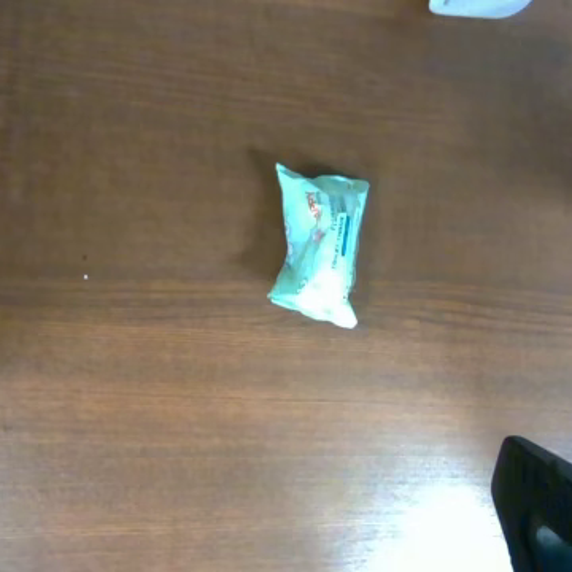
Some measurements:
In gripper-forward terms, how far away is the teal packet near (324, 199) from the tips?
32.0 centimetres.
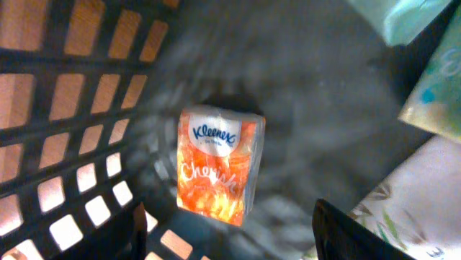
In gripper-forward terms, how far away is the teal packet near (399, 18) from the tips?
4.1 centimetres.
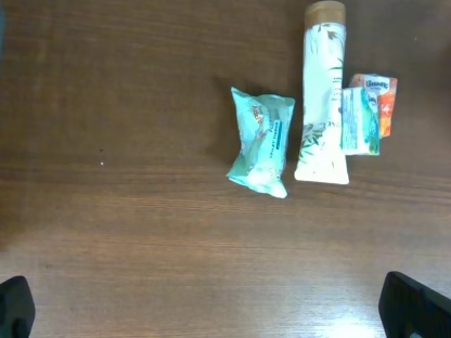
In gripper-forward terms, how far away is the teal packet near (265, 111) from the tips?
30.7 centimetres.
